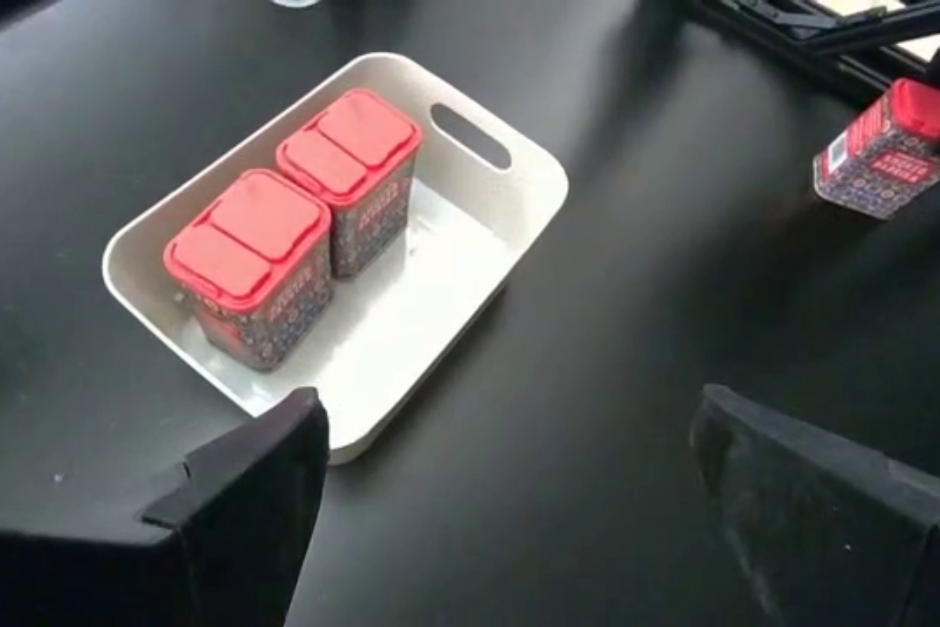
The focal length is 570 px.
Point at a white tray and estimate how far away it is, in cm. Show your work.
Position in the image: (408, 305)
Edges: (209, 379), (452, 88)
Apparent size = sqrt((452 - 209)**2 + (379 - 88)**2) = 379 px
Physical size ~ 20.0 cm
Depth = focal length * physical size / apparent size = 570 * 20.0 / 379 = 30.1 cm
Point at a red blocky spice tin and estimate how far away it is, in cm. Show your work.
Position in the image: (876, 168)
Edges: (868, 110), (921, 190)
Apparent size = sqrt((921 - 868)**2 + (190 - 110)**2) = 96 px
Physical size ~ 7.0 cm
Depth = focal length * physical size / apparent size = 570 * 7.0 / 96 = 41.6 cm
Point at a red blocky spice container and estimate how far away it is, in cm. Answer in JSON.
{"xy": [246, 258], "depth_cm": 23.8}
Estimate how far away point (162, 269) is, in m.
0.262
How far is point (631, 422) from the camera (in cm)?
33.1
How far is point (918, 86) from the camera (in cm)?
38.2
